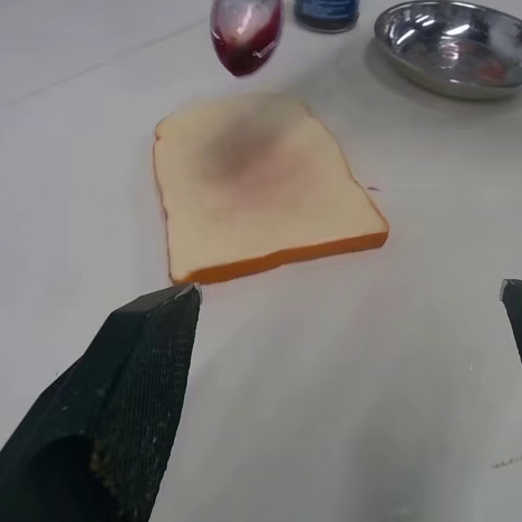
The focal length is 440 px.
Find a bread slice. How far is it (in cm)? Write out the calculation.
Position in the image: (258, 186)
Opposite edges: (160, 202), (346, 162)
Size in pixels = √((346 - 160)² + (202 - 162)²) = 190 px
Actual size ≈ 10.1 cm
Depth = focal length × actual size / size in pixels = 440 × 10.1 / 190 = 23.4 cm
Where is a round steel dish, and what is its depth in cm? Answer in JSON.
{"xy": [469, 48], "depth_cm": 36.2}
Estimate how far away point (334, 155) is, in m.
0.249
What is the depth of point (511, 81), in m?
0.330
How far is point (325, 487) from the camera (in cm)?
15.1
